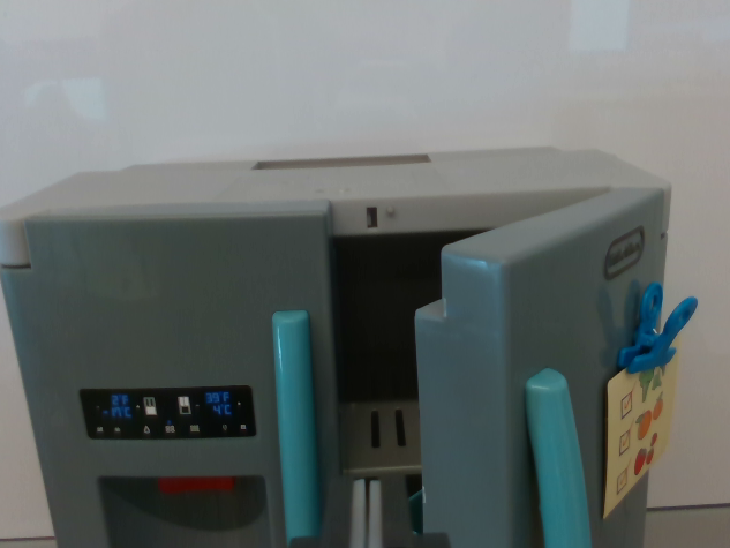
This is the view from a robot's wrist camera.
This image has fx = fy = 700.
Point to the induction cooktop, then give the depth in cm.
induction cooktop not visible
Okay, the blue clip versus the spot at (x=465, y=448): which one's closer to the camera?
the spot at (x=465, y=448)
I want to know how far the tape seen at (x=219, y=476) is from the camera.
no tape in this image
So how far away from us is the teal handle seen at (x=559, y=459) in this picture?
about 26.2 cm
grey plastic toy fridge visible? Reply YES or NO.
YES
